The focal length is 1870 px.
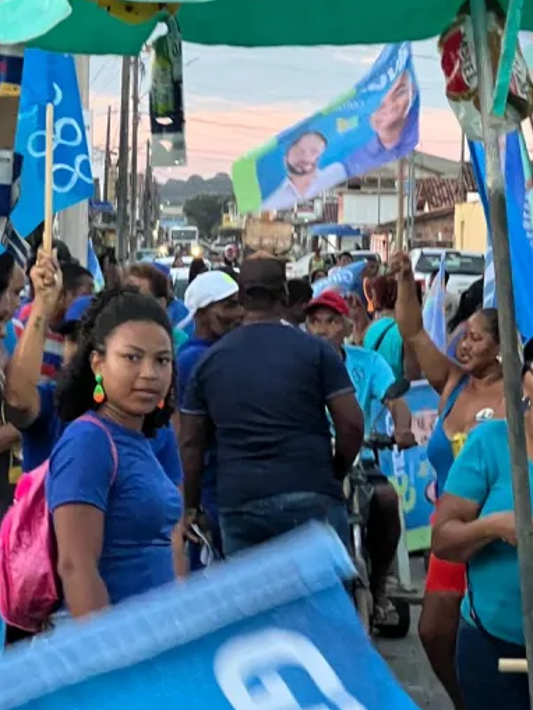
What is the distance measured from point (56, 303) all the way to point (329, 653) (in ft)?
18.1

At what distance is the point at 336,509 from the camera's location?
7.70 meters

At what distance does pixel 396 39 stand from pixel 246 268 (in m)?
1.86

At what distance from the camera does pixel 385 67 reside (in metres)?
12.3

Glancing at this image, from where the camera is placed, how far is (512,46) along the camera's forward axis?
428cm

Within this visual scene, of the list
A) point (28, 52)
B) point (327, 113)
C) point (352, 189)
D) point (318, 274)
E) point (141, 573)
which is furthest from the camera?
point (352, 189)

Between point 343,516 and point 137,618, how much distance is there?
5288 millimetres

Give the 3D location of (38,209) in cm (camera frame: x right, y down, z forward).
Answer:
(-135, -86, 1109)

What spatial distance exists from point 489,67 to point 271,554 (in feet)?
7.35

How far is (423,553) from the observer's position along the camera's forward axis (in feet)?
43.7

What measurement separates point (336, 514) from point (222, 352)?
2.73ft

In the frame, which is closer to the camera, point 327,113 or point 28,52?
point 28,52

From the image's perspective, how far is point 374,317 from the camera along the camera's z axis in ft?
53.4

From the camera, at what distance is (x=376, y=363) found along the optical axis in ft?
37.2

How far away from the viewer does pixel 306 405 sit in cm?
743

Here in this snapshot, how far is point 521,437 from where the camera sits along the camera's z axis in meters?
4.68

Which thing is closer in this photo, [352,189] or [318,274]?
[318,274]

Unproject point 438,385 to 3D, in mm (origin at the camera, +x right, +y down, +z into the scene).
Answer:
(918, 162, 10011)

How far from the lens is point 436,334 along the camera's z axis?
487 inches

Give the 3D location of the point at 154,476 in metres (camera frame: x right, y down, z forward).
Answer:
(-0.31, 0.34, 5.26)

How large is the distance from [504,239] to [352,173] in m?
8.01

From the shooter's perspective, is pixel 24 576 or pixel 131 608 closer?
pixel 131 608

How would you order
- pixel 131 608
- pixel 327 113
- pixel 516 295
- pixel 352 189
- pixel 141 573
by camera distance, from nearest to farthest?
1. pixel 131 608
2. pixel 141 573
3. pixel 516 295
4. pixel 327 113
5. pixel 352 189
